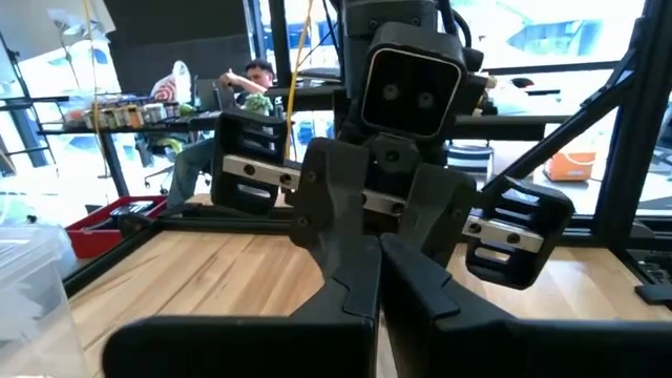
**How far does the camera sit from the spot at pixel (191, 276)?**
48.3cm

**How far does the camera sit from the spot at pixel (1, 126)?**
366.9cm

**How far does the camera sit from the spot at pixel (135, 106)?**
201.2cm

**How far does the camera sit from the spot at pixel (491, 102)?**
81.3cm

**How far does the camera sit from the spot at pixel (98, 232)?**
215.5cm

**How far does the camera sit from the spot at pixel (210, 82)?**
218.6cm

